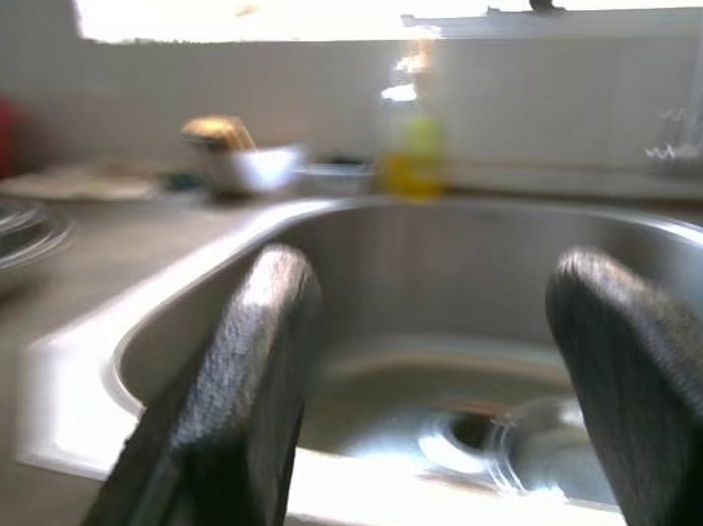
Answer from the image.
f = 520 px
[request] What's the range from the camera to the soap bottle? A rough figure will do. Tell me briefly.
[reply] Maybe 61 centimeters.
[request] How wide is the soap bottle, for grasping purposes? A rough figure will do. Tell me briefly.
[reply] 7 centimeters, roughly.
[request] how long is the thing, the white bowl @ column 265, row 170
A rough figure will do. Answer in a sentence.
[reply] I make the white bowl @ column 265, row 170 about 11 centimeters.
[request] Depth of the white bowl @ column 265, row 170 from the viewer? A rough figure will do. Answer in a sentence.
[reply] I'd say 62 centimeters.
